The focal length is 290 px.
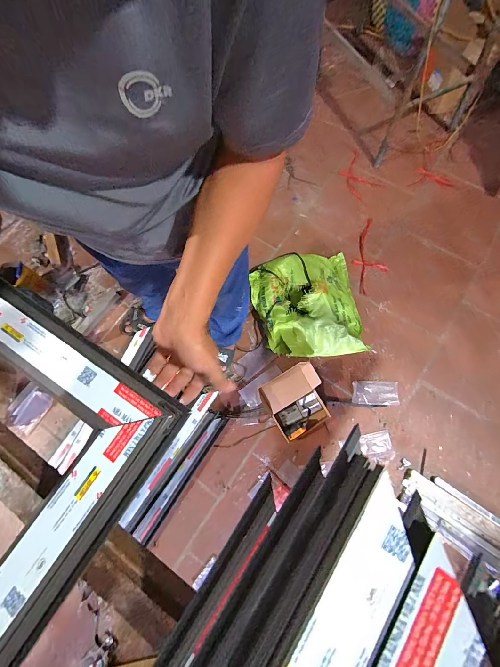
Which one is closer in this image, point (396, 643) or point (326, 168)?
point (396, 643)

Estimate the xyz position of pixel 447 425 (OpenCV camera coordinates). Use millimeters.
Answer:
(749, 346, 1106)

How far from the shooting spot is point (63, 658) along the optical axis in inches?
37.56

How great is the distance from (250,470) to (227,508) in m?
0.152

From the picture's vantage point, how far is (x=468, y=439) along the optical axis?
1.093 m

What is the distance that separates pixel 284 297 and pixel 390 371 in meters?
0.528

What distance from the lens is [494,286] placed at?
4.200ft

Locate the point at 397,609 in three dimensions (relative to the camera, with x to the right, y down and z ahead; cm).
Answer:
(9.8, 18.3, 19.5)

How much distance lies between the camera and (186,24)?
0.547ft

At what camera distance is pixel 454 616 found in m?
0.183

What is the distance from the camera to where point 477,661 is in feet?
0.563

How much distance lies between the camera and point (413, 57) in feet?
4.820

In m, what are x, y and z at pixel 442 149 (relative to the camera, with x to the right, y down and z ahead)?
(0.918, -0.878, 1.393)

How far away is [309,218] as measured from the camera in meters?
1.414

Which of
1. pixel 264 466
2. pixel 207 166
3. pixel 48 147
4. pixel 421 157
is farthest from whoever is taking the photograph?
pixel 421 157

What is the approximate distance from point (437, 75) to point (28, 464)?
2.064 metres

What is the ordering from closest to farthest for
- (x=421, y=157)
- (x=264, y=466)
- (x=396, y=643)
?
(x=396, y=643) < (x=264, y=466) < (x=421, y=157)

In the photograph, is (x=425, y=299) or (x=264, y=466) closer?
(x=264, y=466)

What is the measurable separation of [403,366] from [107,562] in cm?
118.7

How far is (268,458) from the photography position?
1.126m

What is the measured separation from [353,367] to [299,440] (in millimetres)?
371

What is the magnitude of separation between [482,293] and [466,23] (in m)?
1.058

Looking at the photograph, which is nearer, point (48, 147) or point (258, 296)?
point (48, 147)
